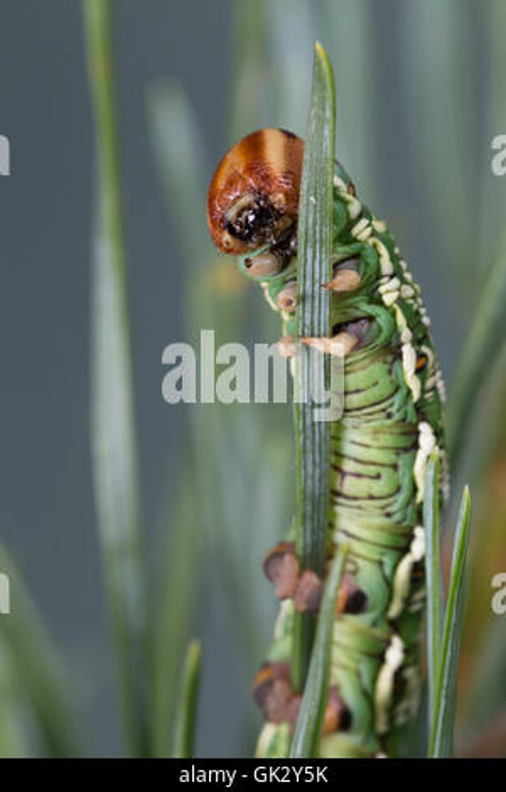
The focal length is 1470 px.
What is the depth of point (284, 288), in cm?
8.3
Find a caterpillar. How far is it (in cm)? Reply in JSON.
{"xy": [360, 449], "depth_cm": 9.0}
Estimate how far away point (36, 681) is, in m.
0.095
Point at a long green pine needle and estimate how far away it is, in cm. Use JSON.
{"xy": [312, 327], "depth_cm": 7.4}
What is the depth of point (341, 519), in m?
0.093
